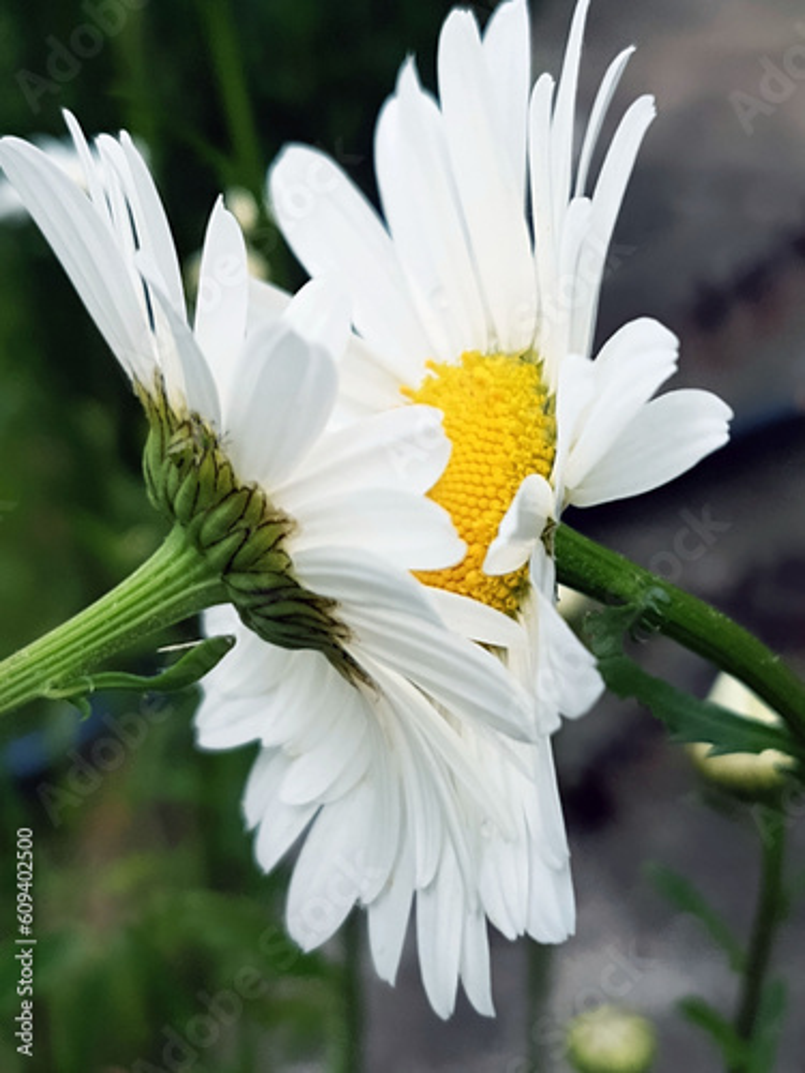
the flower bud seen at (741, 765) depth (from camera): 20.0 cm
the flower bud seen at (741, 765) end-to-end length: 1.2 cm
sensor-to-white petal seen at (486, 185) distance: 16.2 cm
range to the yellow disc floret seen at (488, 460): 15.1 cm
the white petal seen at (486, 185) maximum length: 2.5 cm
